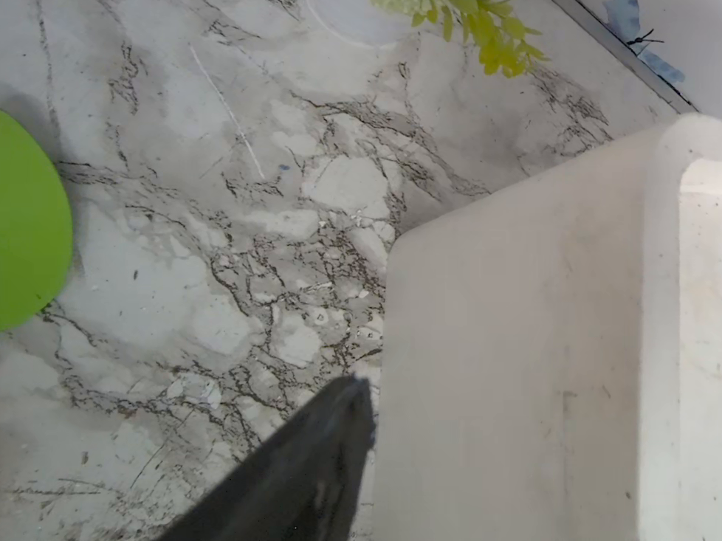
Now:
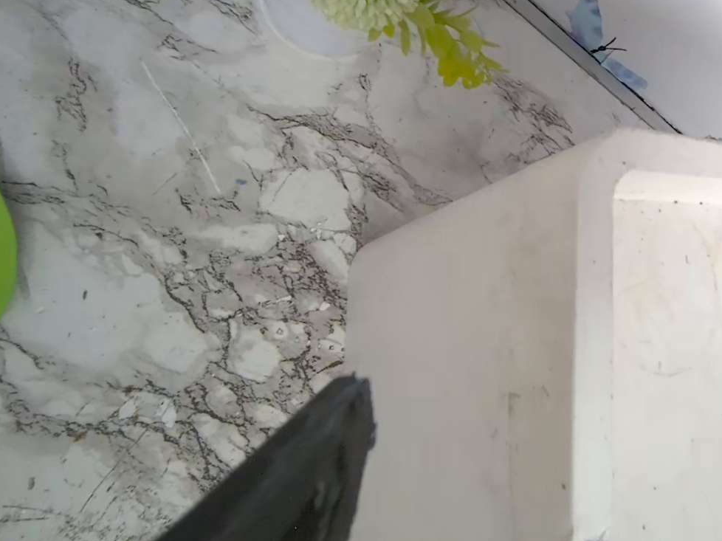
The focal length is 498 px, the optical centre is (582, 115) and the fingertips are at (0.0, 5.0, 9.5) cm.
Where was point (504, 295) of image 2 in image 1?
[557, 288]
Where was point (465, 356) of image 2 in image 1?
[513, 350]
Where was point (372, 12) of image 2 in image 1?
out of view
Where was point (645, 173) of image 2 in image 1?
[712, 163]
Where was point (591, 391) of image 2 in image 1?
[658, 394]
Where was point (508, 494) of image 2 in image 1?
[563, 498]
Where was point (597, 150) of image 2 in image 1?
[663, 138]
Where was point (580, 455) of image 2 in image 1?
[647, 462]
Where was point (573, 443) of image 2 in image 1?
[639, 449]
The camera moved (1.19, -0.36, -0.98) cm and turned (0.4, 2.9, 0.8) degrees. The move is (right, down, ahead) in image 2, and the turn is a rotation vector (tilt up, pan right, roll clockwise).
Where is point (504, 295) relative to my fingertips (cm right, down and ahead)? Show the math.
Match in image 1: (557, 288)
Lens distortion: small
With the camera's turn undone = (557, 288) rotated by (-0.4, -2.9, -0.8) degrees = (534, 293)
Shift in x = 534 − 504 = 30 px
Pixels from centre = 534 − 582 = -48 px
Depth = (focal length × move right − pixels from centre × move ahead) ÷ shift = (498 × 1.19 − (-48) × (-0.98)) ÷ 30 = (592.62 − 47.04) ÷ 30 = 545.58 ÷ 30 = 18.2 cm
Right of the camera ≈ -2.9 cm
Down from the camera ≈ 6.1 cm
Offset = (right, down, depth) − fingertips = (-2.9, 6.1, 18.2) − (0.0, 5.0, 9.5) = (-2.9, 1.1, 8.7) cm
Between the fingers? no
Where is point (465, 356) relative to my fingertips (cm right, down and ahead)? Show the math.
Match in image 1: (513, 350)
Lens distortion: small
With the camera's turn undone = (513, 350) rotated by (-0.4, -2.9, -0.8) degrees = (490, 357)
Shift in x = 490 − 465 = 25 px
Pixels from centre = 490 − 582 = -92 px
Depth = (focal length × move right − pixels from centre × move ahead) ÷ shift = (498 × 1.19 − (-92) × (-0.98)) ÷ 25 = (592.62 − 90.16) ÷ 25 = 502.46 ÷ 25 = 20.1 cm
Right of the camera ≈ -4.8 cm
Down from the camera ≈ 9.1 cm
Offset = (right, down, depth) − fingertips = (-4.8, 9.1, 20.1) − (0.0, 5.0, 9.5) = (-4.8, 4.1, 10.6) cm
Between the fingers? no
